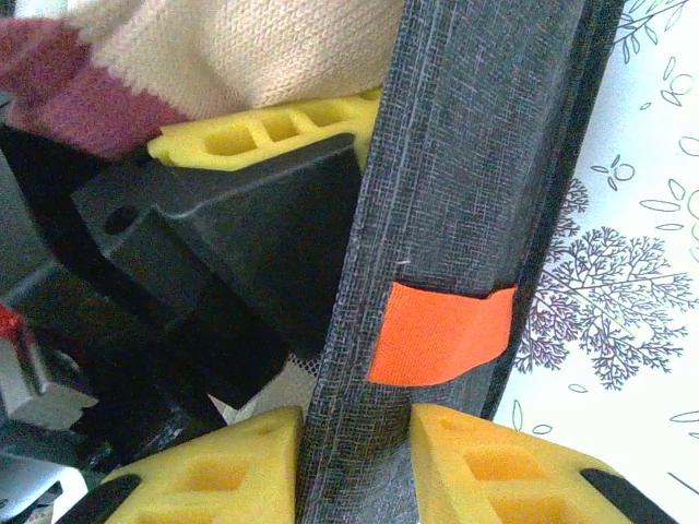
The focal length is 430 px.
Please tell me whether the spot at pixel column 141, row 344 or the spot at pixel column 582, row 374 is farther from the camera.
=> the spot at pixel column 582, row 374
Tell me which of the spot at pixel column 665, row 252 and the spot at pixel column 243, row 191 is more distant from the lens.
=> the spot at pixel column 665, row 252
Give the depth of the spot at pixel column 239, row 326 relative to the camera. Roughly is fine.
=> ~0.09 meters
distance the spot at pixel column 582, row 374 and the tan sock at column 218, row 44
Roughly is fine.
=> ~0.14 meters
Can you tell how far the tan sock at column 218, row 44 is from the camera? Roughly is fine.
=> ~0.08 meters
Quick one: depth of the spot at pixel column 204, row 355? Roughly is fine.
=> ~0.09 meters
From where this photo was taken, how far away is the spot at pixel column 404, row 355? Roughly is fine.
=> ~0.08 meters
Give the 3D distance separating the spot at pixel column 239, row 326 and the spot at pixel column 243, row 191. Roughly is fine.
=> ~0.03 meters
